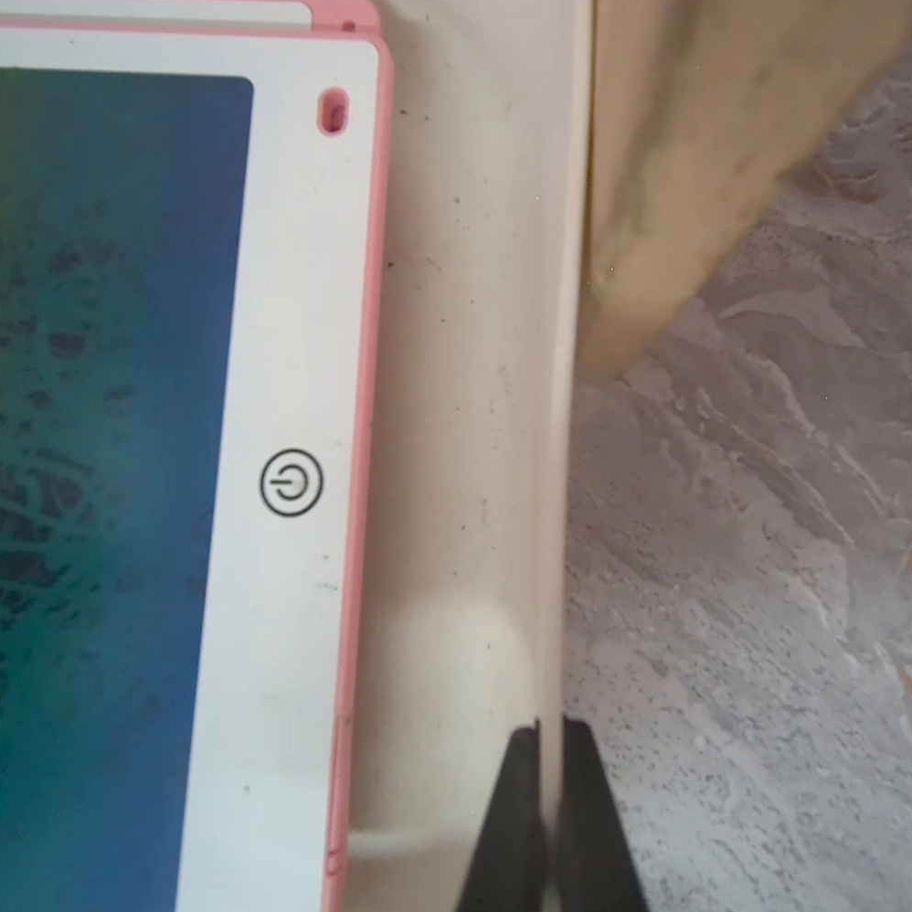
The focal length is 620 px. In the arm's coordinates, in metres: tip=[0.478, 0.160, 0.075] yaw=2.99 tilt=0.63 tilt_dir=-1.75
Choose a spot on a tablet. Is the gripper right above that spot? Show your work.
Tablet: at (21, 236)
Spot straight below the gripper: (541, 673)
Error right in the picture ≈ -0.103 m
Error up in the picture ≈ 0.084 m
Picture right, in the arm's axes = (cos(yaw), sin(yaw)) = (cos(2.99), sin(2.99)) = (-0.989, 0.151)
Picture up, in the arm's axes = (-sin(yaw), cos(yaw)) = (-0.151, -0.989)
Move = error right × picture right + error up × picture up = -0.103 × (-0.989, 0.151) + 0.084 × (-0.151, -0.989) = (0.089, -0.099) m
New position = tip + move = (0.478, 0.160) + (0.089, -0.099) = (0.567, 0.061) m
Length of the move = √(0.089² + (-0.099)²) = 0.133 m
Lined up (within 0.02 m)? 0.133 ≥ 0.02, so no
